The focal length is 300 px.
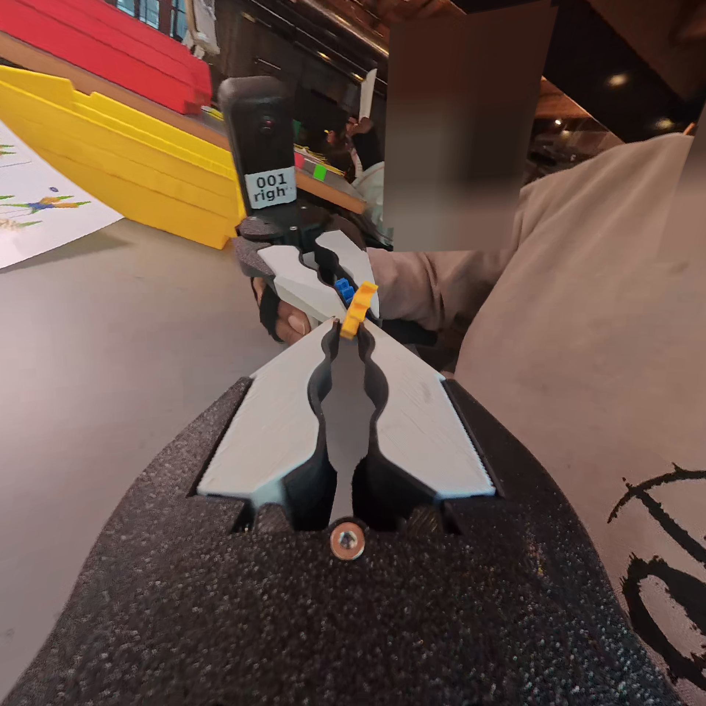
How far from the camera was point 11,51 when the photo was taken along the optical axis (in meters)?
0.464

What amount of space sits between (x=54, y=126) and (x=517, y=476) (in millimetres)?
521

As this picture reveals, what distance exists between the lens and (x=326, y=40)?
4.530 meters

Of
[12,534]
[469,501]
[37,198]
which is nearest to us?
[469,501]

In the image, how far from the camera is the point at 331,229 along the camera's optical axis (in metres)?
0.228

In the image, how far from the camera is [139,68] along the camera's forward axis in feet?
1.713

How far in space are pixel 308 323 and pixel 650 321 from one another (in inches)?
9.68

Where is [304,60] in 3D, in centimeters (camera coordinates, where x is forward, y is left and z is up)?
(459.2, 75.5, 454.1)

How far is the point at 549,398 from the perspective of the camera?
249 millimetres

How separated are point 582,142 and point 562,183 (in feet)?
19.977

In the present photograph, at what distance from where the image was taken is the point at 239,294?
36.4 centimetres

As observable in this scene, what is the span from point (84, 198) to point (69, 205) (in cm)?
1.9

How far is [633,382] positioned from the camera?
0.210 metres

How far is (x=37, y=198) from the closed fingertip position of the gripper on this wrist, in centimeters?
36.7

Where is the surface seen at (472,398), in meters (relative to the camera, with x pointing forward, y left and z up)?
(0.089, -0.036, -0.014)

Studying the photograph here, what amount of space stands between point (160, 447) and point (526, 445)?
275 millimetres

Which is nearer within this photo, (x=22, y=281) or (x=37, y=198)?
(x=22, y=281)

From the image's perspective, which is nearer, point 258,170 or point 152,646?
point 152,646

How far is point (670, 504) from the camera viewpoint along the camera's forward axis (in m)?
0.176

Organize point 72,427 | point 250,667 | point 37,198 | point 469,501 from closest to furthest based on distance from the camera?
point 250,667 < point 469,501 < point 72,427 < point 37,198

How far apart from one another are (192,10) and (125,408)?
3.550 feet

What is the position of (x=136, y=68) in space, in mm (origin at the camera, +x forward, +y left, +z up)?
(522, 380, 502)

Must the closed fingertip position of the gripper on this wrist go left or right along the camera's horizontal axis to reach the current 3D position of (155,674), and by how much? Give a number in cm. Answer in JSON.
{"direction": "left", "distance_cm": 2.6}

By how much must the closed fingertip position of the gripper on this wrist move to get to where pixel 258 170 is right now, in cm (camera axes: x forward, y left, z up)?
(6.6, 7.0, 12.1)

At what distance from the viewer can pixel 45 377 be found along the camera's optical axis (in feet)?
0.620

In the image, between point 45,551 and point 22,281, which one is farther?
point 22,281

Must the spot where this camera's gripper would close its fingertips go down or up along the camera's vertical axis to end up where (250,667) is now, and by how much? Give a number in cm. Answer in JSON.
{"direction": "down", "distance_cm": 5.6}
